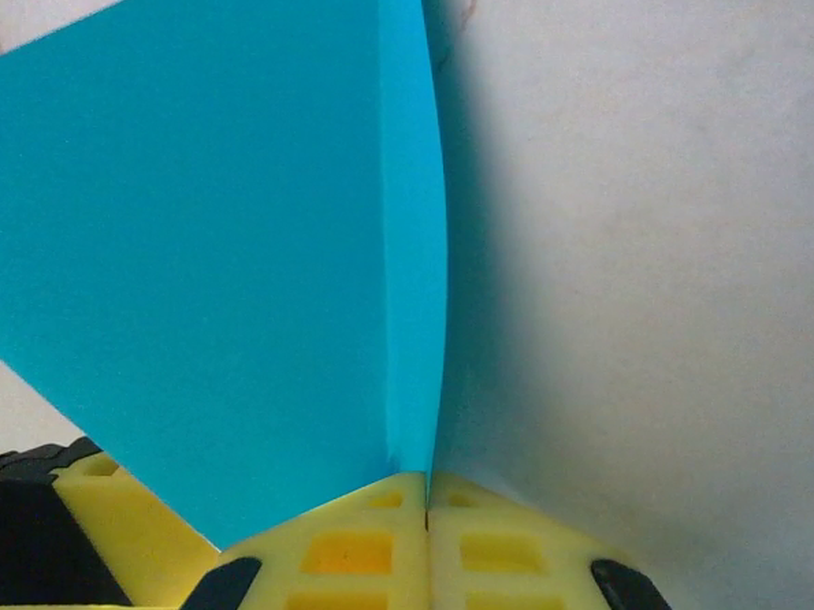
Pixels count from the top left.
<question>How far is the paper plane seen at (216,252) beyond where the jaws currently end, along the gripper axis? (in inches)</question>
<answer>0.6 in</answer>
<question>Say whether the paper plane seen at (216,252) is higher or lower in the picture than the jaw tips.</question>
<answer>Higher</answer>
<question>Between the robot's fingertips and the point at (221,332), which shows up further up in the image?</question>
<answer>The point at (221,332)</answer>
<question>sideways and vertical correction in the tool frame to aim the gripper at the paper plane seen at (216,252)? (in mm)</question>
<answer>Left: 35 mm, up: 40 mm</answer>
